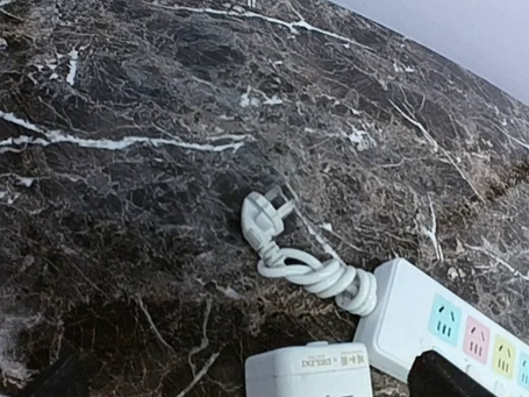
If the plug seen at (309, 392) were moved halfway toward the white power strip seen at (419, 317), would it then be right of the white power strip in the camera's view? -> no
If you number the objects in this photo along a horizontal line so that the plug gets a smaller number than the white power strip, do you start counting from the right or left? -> left
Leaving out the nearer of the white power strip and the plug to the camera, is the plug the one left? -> no
